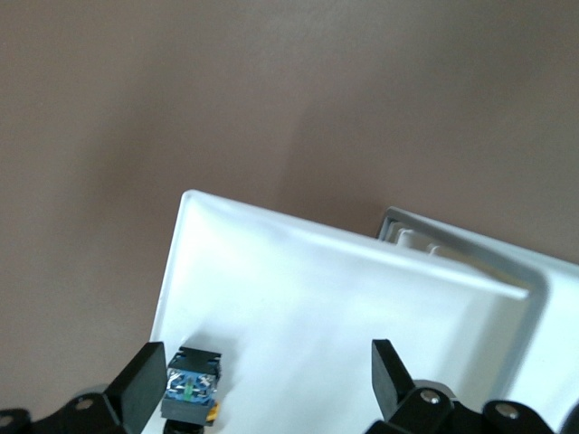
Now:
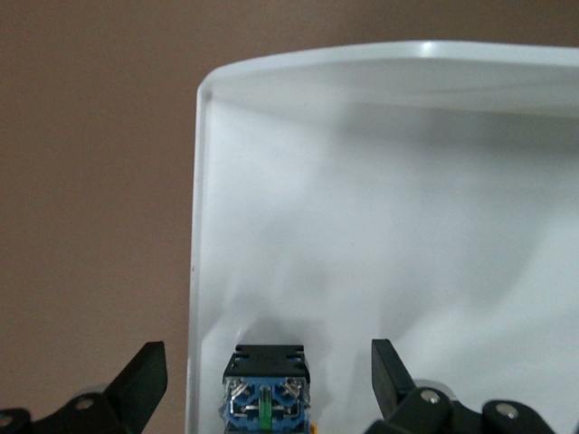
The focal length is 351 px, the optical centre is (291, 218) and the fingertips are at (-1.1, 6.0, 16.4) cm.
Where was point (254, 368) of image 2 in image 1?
[187, 364]
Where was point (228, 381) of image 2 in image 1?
[169, 370]
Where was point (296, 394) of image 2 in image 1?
[208, 384]
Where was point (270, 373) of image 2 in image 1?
[195, 370]
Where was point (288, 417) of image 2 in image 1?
[200, 396]
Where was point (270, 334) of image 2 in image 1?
[201, 344]
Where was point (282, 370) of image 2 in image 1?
[203, 369]
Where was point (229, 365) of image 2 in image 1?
[172, 360]
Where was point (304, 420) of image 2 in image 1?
[210, 399]
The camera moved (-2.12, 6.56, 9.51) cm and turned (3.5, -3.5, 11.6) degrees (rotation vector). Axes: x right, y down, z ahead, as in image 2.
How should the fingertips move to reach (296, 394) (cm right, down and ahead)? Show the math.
In image 1: (208, 384)
Lens distortion: small
Corrected for the turn = (208, 384) rotated by (-3.5, 3.5, -11.6) degrees = (266, 421)
Parallax in x = 266 − 296 = -30 px
Pixels from centre = 266 − 291 = -25 px
Depth = (focal length × move right − pixels from centre × move ahead) / parallax = (351 × (-2.12) − (-25) × 9.51) / (-30) = (-744.12 − (-237.75)) / (-30) = -506.37 / (-30) = 16.9 cm
Right of the camera = (x − centre x) × depth / focal length = (296 − 291) × 16.9 / 351 = 0.2 cm
Down from the camera = (y − centre y) × depth / focal length = (394 − 218) × 16.9 / 351 = 8.5 cm
From the fingertips = (right, down, depth) − fingertips = (0.2, 8.5, 16.9) − (-1.1, 6.0, 16.4) = (1.3, 2.5, 0.5) cm
Between the fingers? no
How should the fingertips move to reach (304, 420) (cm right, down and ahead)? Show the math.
In image 1: (210, 399)
Lens distortion: small
Corrected for the turn = (210, 399) rotated by (-3.5, 3.5, -11.6) degrees = (271, 436)
Parallax in x = 271 − 304 = -33 px
Pixels from centre = 271 − 291 = -20 px
Depth = (focal length × move right − pixels from centre × move ahead) / parallax = (351 × (-2.12) − (-20) × 9.51) / (-33) = (-744.12 − (-190.2)) / (-33) = -553.92 / (-33) = 16.8 cm
Right of the camera = (x − centre x) × depth / focal length = (304 − 291) × 16.8 / 351 = 0.6 cm
Down from the camera = (y − centre y) × depth / focal length = (420 − 218) × 16.8 / 351 = 9.7 cm
From the fingertips = (right, down, depth) − fingertips = (0.6, 9.7, 16.8) − (-1.1, 6.0, 16.4) = (1.7, 3.7, 0.4) cm
Between the fingers? no
